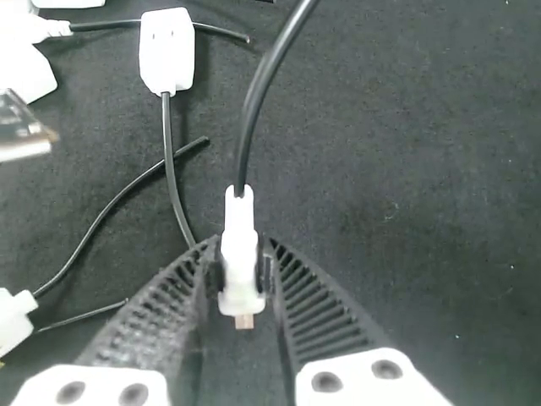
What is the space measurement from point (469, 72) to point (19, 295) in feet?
0.877

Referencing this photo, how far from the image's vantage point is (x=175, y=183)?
218 millimetres

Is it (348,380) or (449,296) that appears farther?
(449,296)

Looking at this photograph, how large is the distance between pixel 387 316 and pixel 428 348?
2.1cm

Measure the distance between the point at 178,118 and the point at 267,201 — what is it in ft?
0.253

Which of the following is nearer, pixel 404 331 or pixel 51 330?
pixel 404 331

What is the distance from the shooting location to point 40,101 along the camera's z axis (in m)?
0.252

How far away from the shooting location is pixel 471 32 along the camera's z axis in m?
0.218

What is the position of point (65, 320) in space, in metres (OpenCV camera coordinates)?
(-0.107, 0.066, 0.205)

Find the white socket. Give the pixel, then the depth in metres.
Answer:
(166, 50), 0.224 metres

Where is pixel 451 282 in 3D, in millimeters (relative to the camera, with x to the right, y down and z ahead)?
(88, 41, 181)

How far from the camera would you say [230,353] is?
0.616 feet

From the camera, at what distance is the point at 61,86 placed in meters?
0.253

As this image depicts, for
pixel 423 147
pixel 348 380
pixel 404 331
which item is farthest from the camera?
pixel 423 147

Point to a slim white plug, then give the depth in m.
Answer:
(238, 255), 0.123 m

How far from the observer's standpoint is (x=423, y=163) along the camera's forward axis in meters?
0.200

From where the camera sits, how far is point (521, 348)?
16.9cm

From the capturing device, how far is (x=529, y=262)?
17.8cm

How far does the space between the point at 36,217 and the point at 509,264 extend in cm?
25.3
